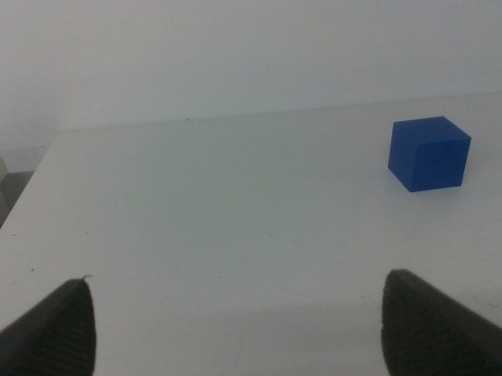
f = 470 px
To grasp the blue cube seen at (430, 142), the jaws have to slide right.
The fingertips would draw level with the blue cube seen at (430, 142) after a forward move of 29.5 centimetres.
